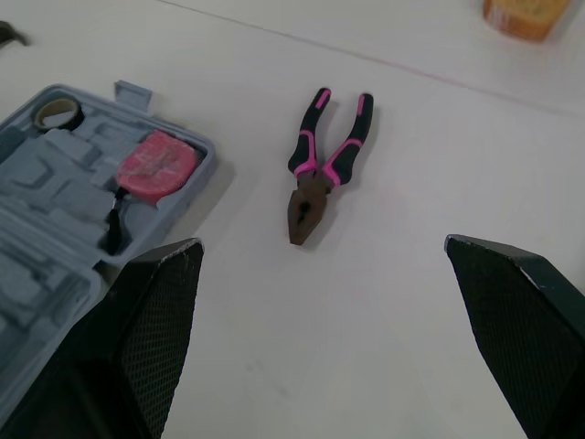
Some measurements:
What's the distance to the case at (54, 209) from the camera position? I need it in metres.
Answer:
0.270
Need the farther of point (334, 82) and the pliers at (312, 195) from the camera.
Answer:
point (334, 82)
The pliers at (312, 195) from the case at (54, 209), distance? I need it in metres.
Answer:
0.196
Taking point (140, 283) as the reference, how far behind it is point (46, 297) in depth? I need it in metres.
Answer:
0.164
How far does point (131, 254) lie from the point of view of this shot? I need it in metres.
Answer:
0.239
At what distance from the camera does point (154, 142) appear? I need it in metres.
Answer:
0.289
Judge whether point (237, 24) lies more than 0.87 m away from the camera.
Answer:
No
